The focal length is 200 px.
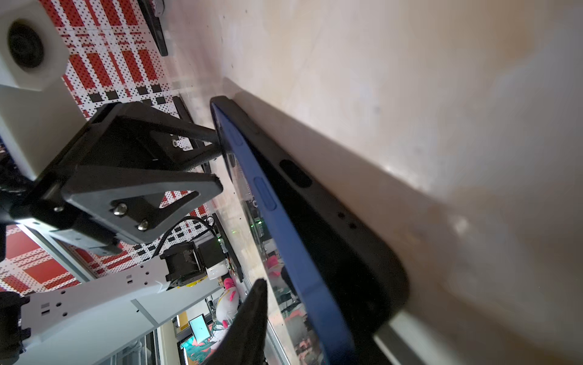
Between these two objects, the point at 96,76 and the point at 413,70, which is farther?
the point at 96,76

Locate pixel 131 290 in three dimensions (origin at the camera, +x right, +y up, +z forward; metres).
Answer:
(-0.313, -0.200, 0.388)

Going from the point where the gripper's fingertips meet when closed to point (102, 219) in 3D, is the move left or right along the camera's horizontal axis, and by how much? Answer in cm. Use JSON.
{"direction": "left", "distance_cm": 12.2}

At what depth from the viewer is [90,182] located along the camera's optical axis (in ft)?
0.387

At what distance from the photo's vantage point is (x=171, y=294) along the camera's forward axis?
956 millimetres

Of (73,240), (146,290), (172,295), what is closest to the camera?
(73,240)

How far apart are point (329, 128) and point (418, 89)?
0.087 ft

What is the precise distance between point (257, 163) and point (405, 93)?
5.7cm

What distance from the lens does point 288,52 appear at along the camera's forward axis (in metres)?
0.065

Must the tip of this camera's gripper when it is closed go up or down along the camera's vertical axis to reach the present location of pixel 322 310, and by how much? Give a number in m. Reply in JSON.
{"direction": "up", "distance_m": 0.019}

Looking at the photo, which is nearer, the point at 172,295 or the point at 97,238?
the point at 97,238

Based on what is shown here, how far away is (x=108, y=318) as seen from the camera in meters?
0.855

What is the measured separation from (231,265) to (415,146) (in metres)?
0.597

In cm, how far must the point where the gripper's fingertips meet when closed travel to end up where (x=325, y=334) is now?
4.8

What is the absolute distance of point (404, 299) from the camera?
0.201 feet

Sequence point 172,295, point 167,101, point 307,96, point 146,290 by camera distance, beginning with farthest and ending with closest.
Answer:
1. point 172,295
2. point 167,101
3. point 146,290
4. point 307,96

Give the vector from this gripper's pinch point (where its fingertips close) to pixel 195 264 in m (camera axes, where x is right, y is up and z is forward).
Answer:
(-0.231, -0.138, 0.378)

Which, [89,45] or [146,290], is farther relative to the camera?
[89,45]

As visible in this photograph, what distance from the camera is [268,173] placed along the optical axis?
8.4 centimetres

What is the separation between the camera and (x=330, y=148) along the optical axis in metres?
0.066

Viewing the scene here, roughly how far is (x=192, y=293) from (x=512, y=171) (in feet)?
4.073

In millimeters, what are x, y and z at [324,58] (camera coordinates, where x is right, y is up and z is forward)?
(8, 29, 53)

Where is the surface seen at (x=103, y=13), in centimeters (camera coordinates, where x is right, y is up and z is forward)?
(-43.8, 35.0, 46.5)

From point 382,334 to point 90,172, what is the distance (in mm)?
173

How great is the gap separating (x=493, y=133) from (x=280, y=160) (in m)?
0.064

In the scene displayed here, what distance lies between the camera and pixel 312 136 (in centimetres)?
7.1

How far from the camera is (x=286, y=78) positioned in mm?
71
